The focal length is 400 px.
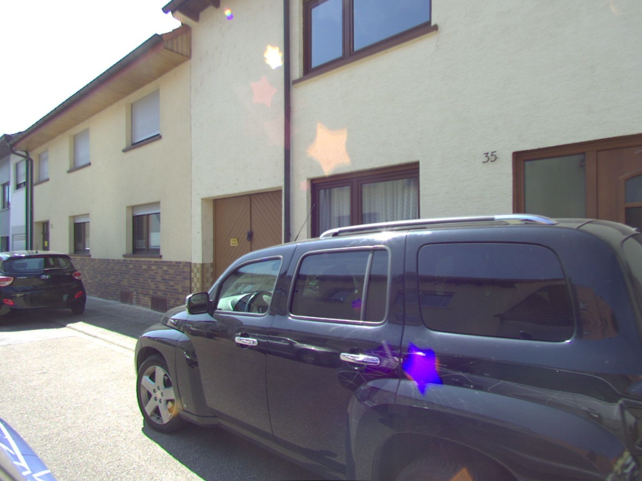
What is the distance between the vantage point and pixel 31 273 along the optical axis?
33.7 ft

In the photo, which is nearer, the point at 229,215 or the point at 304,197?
the point at 304,197

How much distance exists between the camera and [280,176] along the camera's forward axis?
6626mm

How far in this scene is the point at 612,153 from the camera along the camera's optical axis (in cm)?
374

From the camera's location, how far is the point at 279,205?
708cm

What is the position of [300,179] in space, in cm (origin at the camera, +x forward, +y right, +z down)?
(636, -33, -94)

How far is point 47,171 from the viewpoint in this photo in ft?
50.3

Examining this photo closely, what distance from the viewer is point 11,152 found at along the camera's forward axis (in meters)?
16.3

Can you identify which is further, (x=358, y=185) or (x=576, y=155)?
(x=358, y=185)

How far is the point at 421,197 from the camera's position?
5084 millimetres

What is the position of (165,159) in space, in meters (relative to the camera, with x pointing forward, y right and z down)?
(9.28, -3.59, -1.82)

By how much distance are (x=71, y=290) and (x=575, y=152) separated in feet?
31.6

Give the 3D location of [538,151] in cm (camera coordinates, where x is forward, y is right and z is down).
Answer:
(416, 228, -91)

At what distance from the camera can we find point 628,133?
3.64m

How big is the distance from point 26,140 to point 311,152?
14.1m

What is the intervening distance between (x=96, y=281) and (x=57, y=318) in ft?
10.1

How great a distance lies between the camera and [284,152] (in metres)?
6.42

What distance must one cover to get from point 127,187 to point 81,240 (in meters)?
4.30

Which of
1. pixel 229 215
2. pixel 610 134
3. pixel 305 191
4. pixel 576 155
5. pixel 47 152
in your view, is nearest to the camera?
pixel 610 134

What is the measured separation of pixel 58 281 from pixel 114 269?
2.32 m

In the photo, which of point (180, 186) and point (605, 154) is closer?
point (605, 154)

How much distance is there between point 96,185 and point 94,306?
144 inches

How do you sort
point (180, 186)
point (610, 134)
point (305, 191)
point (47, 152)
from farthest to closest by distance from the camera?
point (47, 152), point (180, 186), point (305, 191), point (610, 134)
